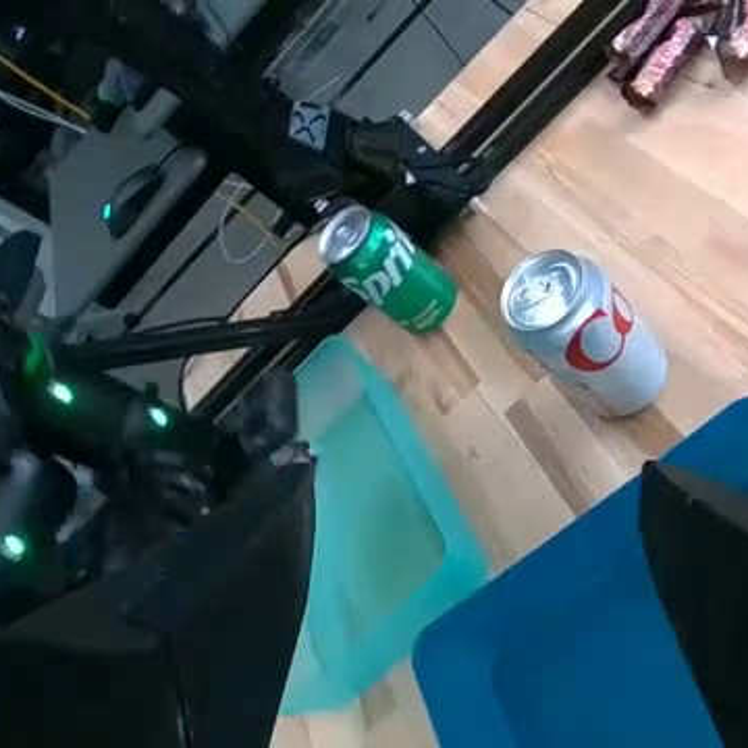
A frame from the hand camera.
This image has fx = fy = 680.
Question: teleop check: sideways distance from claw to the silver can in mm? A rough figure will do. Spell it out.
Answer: Right by seventy-three millimetres.

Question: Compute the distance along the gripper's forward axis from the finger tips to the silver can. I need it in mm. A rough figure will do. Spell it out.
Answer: Two hundred sixty-seven millimetres.

